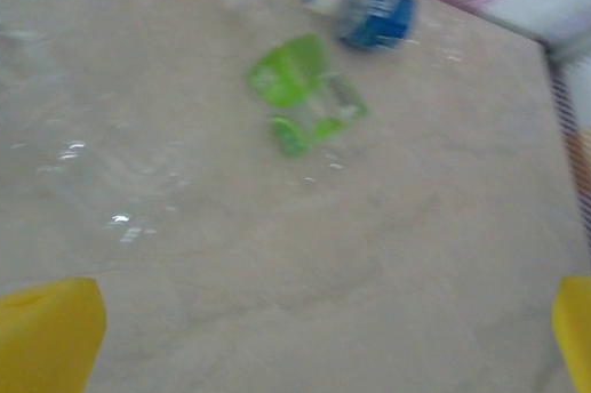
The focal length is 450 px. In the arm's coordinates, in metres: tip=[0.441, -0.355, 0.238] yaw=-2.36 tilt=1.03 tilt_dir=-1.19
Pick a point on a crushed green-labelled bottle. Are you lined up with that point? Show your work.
Crushed green-labelled bottle: pixel (305, 90)
Where the gripper would land if lowered vertically: (120, 333)
Offset right in the picture ≈ 0.080 m
Offset up in the picture ≈ 0.153 m
Picture right, in the arm's axes = (cos(yaw), sin(yaw)) = (cos(-2.36), sin(-2.36)) = (-0.710, -0.704)
Picture up, in the arm's axes = (-sin(yaw), cos(yaw)) = (0.704, -0.710)
Move = offset right × picture right + offset up × picture up = 0.080 × (-0.710, -0.704) + 0.153 × (0.704, -0.710) = (0.051, -0.165) m
Goal = tip + move = (0.441, -0.355) + (0.051, -0.165) = (0.492, -0.520) m
Distance to move = √(0.051² + (-0.165)²) = 0.173 m
Lined up (within 0.02 m)? 0.173 ≥ 0.02, so no
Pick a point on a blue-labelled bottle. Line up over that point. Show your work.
Blue-labelled bottle: pixel (370, 10)
Where the gripper would land if lowered vertically: (120, 333)
Offset right in the picture ≈ 0.138 m
Offset up in the picture ≈ 0.247 m
Picture right, in the arm's axes = (cos(yaw), sin(yaw)) = (cos(-2.36), sin(-2.36)) = (-0.710, -0.704)
Picture up, in the arm's axes = (-sin(yaw), cos(yaw)) = (0.704, -0.710)
Move = offset right × picture right + offset up × picture up = 0.138 × (-0.710, -0.704) + 0.247 × (0.704, -0.710) = (0.076, -0.273) m
Goal = tip + move = (0.441, -0.355) + (0.076, -0.273) = (0.517, -0.628) m
Distance to move = √(0.076² + (-0.273)²) = 0.283 m
Lined up before moving (within 0.02 m)? 0.283 ≥ 0.02, so no
